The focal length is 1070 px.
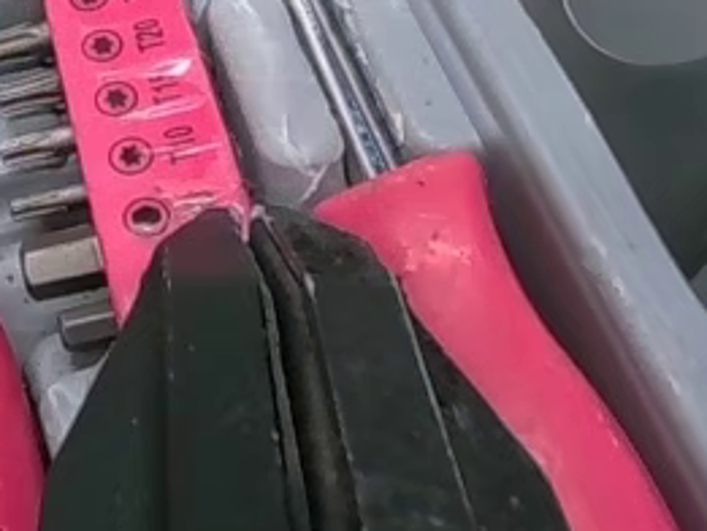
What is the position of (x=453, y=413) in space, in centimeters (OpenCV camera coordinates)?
(0.6, 0.9, 7.1)

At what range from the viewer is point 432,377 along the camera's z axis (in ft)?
0.242

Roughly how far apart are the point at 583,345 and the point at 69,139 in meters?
0.057

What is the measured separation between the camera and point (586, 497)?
9.1 cm

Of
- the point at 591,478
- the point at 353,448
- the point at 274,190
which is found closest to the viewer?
the point at 353,448

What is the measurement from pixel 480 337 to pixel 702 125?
171mm

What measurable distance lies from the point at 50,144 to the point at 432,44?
1.72 inches

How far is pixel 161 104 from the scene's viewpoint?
4.37 inches

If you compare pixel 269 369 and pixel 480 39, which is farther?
pixel 480 39

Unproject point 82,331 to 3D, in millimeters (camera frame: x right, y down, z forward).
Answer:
(-27, 7, 105)

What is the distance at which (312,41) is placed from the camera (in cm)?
12.2

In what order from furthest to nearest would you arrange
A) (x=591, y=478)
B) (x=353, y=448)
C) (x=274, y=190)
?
(x=274, y=190), (x=591, y=478), (x=353, y=448)

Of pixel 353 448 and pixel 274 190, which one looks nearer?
pixel 353 448

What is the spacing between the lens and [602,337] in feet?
0.339

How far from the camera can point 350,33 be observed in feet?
0.404

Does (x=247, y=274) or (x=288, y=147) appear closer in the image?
(x=247, y=274)

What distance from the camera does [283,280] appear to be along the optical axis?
0.082 m

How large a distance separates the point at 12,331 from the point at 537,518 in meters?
0.067

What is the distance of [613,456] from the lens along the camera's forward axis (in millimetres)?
94

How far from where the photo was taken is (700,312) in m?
0.102

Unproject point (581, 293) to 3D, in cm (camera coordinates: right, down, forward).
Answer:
(2.1, 0.2, 10.5)

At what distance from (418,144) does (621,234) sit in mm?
22
